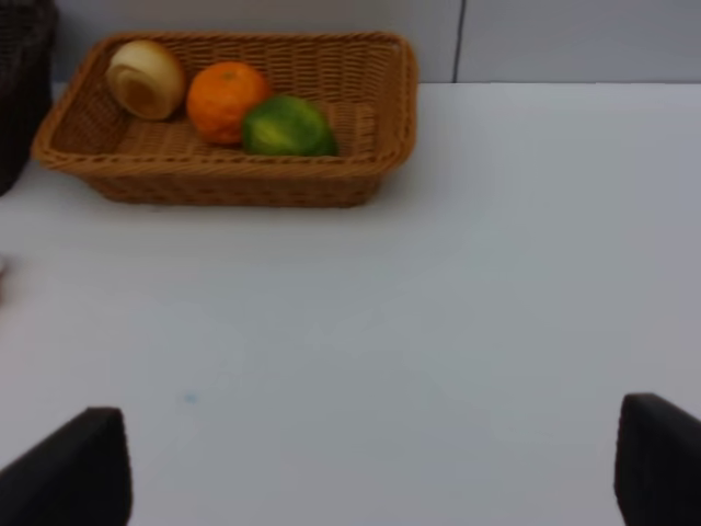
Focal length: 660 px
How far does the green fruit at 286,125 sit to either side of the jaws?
Left by 5.1 centimeters

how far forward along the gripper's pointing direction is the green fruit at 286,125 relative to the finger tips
Roughly 41.4 centimeters

